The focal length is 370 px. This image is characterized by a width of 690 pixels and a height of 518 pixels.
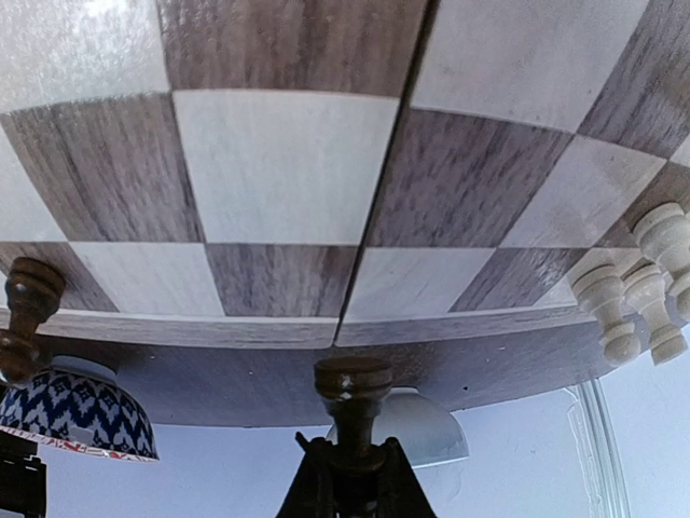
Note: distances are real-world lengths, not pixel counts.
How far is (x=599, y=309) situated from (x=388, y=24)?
93mm

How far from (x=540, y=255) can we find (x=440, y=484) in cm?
48.3

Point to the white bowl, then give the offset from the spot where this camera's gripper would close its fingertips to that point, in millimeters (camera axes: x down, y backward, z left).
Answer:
[426,432], offset (67, -138, -51)

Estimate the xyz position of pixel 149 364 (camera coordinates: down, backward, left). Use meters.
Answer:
(0.065, -0.192, 0.121)

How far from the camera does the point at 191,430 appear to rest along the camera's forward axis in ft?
1.423

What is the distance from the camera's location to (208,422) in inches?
14.51

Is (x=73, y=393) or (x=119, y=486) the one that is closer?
(x=73, y=393)

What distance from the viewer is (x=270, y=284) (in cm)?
7.6

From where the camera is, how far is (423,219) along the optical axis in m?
0.063

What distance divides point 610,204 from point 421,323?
0.197 feet

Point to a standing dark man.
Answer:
(27, 307)

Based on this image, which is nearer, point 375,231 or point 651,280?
point 375,231

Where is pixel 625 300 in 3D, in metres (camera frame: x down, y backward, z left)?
(0.015, -0.099, -0.093)

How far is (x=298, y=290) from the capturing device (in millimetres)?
80

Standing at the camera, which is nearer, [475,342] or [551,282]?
[551,282]

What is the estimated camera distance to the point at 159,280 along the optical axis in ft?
0.233

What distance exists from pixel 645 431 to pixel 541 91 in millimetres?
606

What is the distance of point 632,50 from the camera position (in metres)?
0.035

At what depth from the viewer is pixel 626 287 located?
0.096 meters
